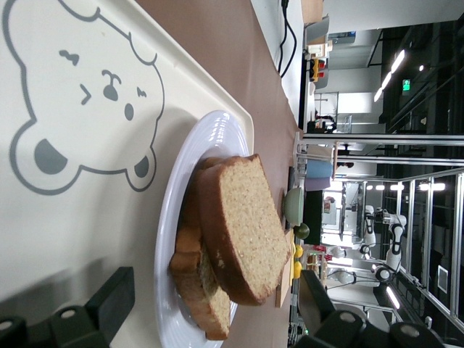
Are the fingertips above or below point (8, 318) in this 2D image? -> Above
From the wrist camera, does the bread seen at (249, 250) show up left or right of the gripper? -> right
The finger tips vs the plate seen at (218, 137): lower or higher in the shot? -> Lower
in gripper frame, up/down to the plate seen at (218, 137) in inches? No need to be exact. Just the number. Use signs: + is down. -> -4
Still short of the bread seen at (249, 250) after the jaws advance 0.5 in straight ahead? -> Yes
